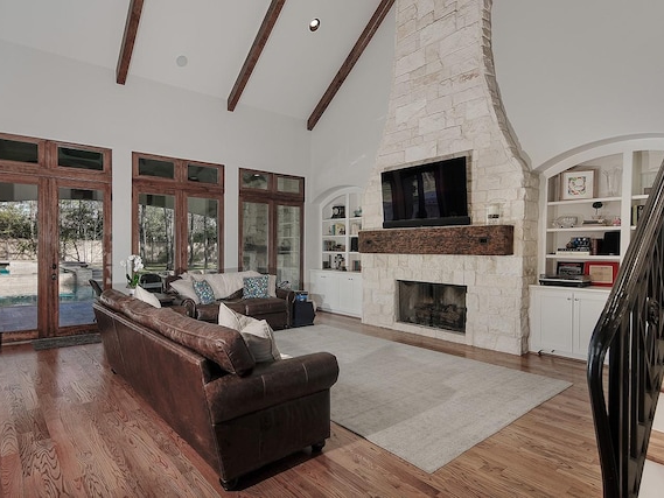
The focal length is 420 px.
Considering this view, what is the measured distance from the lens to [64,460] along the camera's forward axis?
2.55 m

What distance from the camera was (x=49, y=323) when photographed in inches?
225

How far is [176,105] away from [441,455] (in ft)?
21.3

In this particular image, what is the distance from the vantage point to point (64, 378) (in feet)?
13.4

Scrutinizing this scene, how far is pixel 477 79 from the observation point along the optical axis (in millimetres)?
5499

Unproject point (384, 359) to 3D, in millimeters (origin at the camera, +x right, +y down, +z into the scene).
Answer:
(604, 1282, 4827)

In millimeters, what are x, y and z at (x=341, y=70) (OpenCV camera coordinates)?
(171, -3364, 7848)

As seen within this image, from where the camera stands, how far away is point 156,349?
107 inches

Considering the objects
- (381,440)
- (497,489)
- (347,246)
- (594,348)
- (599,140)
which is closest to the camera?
(594,348)

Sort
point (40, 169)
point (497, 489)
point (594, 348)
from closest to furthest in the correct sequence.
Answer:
point (594, 348) < point (497, 489) < point (40, 169)

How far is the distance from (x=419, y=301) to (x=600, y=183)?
9.42 feet

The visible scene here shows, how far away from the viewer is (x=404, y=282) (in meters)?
6.64

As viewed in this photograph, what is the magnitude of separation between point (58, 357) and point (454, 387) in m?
4.46

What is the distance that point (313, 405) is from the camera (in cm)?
263

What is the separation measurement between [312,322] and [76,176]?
4163 millimetres

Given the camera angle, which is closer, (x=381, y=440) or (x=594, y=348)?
(x=594, y=348)

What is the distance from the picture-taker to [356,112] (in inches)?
305

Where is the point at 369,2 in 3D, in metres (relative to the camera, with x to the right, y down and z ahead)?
(0.61, -4.08, 6.92)

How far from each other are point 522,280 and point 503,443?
274 centimetres

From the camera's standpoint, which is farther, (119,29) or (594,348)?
(119,29)

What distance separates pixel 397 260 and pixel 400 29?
11.9 ft

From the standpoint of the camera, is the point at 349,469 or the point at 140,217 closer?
the point at 349,469

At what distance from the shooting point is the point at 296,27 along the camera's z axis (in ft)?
22.0
